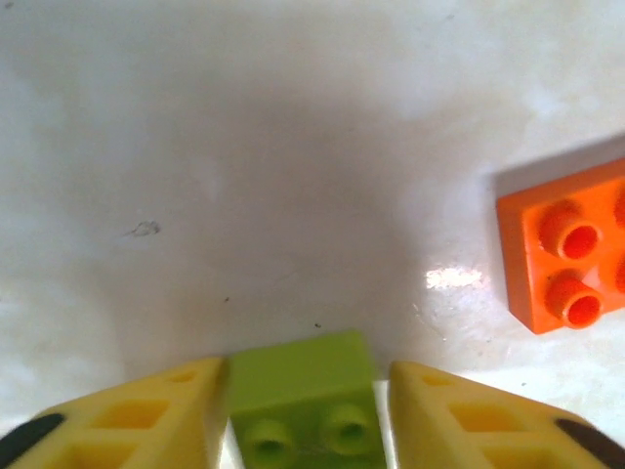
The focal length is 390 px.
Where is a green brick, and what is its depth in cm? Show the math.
Pixel: (300, 396)
Edges: (230, 415), (374, 398)
Size in pixels = sqrt((374 - 230)^2 + (415 - 398)^2) = 145 px
Physical size ≈ 2.9 cm
Distance from the camera = focal length * physical size / size in pixels = 390 * 2.9 / 145 = 7.8 cm
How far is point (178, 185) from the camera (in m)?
0.08
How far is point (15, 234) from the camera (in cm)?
7.7
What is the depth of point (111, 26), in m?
0.07
